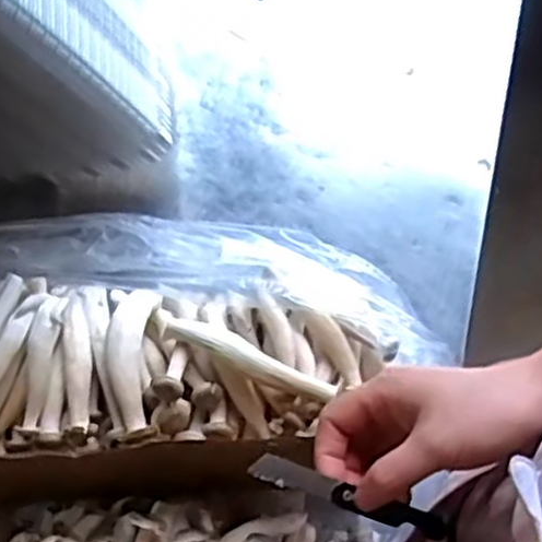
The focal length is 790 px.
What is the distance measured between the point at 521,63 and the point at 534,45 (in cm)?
4.0

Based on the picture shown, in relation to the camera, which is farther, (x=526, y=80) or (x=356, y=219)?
(x=526, y=80)

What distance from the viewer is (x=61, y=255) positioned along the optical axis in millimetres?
567

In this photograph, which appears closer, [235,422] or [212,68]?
[235,422]

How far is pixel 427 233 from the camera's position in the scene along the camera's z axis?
24.50 inches

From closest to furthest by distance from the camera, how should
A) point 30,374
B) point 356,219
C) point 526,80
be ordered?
point 30,374 → point 356,219 → point 526,80

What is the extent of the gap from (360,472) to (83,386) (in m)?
0.194

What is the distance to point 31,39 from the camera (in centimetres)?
45.6

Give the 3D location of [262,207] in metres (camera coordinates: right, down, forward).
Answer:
(-0.006, -0.049, 0.630)

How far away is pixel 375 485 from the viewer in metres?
0.385

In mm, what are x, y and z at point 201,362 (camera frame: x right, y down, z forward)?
(-47, 62, 530)

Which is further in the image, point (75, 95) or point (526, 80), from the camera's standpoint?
point (526, 80)

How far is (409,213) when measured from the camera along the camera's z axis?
2.057 feet

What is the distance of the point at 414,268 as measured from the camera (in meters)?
0.611

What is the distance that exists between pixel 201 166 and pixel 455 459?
0.354 meters

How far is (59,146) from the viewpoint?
1.867 ft

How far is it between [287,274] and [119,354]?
0.124 m

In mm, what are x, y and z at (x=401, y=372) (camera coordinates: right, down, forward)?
(67, 52, 401)

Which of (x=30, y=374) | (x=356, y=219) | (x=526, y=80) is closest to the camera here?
(x=30, y=374)

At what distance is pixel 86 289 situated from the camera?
0.550 m

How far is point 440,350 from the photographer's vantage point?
0.530 m

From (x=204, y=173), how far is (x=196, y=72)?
0.281ft

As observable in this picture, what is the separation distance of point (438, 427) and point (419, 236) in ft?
0.882
